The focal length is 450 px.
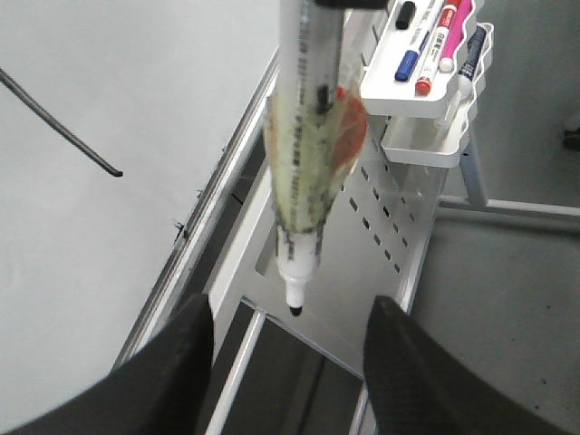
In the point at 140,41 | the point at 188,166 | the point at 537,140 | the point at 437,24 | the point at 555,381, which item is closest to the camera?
the point at 140,41

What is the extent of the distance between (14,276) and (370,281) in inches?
15.80

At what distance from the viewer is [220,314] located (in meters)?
0.294

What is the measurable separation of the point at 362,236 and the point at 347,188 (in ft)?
0.237

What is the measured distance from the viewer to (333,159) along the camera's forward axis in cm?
12.0

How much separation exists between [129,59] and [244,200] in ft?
0.410

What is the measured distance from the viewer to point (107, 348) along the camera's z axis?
23.1 cm

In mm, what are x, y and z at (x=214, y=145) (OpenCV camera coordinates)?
(-48, -34, 279)

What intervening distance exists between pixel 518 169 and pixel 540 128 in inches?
4.97

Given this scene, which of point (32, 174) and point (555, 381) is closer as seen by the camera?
point (32, 174)

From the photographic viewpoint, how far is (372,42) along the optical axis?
46.5 cm

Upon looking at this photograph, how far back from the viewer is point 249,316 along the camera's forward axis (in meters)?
0.334

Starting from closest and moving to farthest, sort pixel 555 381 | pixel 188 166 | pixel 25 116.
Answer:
pixel 25 116, pixel 188 166, pixel 555 381

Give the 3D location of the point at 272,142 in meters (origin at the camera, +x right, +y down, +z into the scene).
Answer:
(-0.005, -0.015, 0.118)

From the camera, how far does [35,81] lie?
0.620 feet

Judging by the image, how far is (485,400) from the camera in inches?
2.81

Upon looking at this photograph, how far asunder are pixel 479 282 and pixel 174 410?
1014 millimetres

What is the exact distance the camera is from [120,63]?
0.220m

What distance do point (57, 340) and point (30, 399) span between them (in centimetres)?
2.6

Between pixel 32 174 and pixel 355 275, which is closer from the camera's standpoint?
pixel 32 174

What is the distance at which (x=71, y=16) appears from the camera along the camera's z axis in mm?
198

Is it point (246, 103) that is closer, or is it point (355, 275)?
point (246, 103)

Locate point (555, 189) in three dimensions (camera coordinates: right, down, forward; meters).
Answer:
(0.597, -0.022, 1.016)
